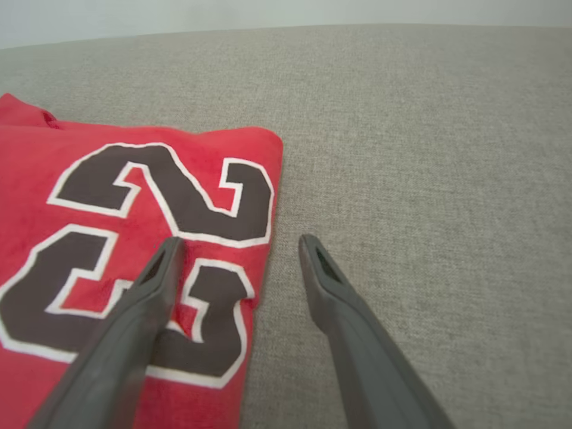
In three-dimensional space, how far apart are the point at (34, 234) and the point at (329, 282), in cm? 9.9 cm
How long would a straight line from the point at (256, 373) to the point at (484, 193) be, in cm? 12.6 cm
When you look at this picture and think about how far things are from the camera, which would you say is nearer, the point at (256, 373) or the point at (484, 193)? the point at (256, 373)
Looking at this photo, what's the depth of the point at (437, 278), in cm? 11.9 cm
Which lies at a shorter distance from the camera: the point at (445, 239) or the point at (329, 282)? the point at (329, 282)
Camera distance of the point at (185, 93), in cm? 20.2 cm
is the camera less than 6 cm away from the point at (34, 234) no
